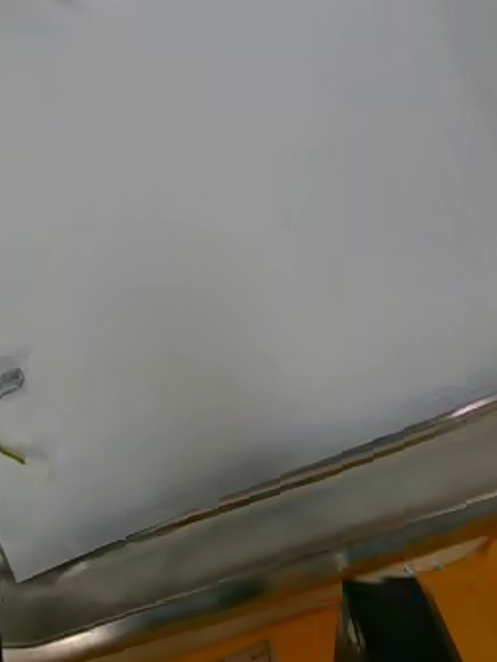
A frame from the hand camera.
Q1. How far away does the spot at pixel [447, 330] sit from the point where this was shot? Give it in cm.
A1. Roughly 22.8 centimeters.

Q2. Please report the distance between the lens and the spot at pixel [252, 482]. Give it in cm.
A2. Roughly 24.7 centimeters.

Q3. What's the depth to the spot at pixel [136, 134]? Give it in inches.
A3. Roughly 8.0 inches.

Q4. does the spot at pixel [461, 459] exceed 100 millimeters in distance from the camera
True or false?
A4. True.

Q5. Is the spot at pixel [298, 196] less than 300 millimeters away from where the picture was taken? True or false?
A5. True.

